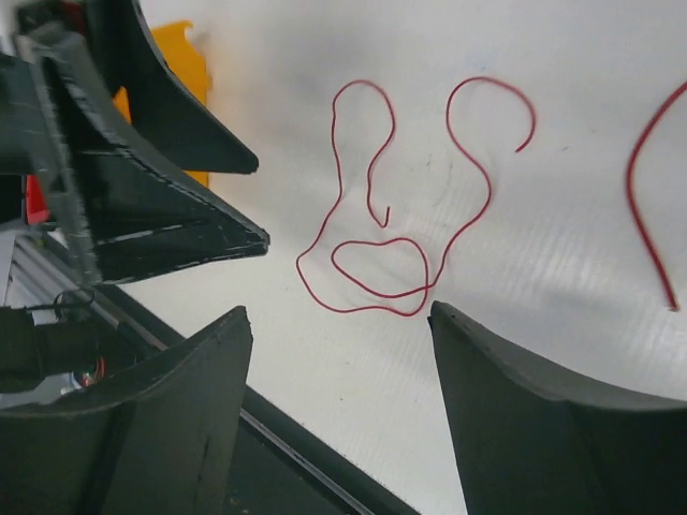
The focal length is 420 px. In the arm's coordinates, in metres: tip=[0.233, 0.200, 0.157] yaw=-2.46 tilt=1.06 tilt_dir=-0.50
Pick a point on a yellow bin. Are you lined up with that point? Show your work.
Yellow bin: pixel (183, 63)
Spot straight below the gripper: (474, 297)
Offset right in the image: about -0.260 m
Offset up in the image: about 0.222 m
Image right, in the arm's axes = (cos(yaw), sin(yaw)) = (cos(-2.46), sin(-2.46)) = (-0.777, -0.630)
Image up, in the arm's axes = (-sin(yaw), cos(yaw)) = (0.630, -0.777)
Move = offset right * image right + offset up * image up = -0.260 * (-0.777, -0.630) + 0.222 * (0.630, -0.777) = (0.342, -0.009) m
Target = tip + move = (0.233, 0.200) + (0.342, -0.009) = (0.575, 0.191) m
Length of the move = sqrt(0.342^2 + (-0.009)^2) = 0.342 m
Lined up (within 0.02 m)? 0.342 >= 0.02, so no
